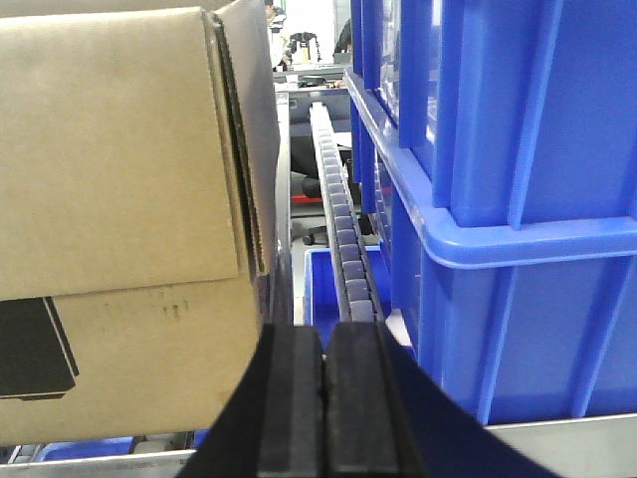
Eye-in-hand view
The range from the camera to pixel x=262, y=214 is 294 mm.
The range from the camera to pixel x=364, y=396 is 85 mm.
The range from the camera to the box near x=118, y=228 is 265 mm.
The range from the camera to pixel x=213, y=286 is 286 mm.
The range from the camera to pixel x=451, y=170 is 284 mm.
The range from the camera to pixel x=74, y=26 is 222 mm.
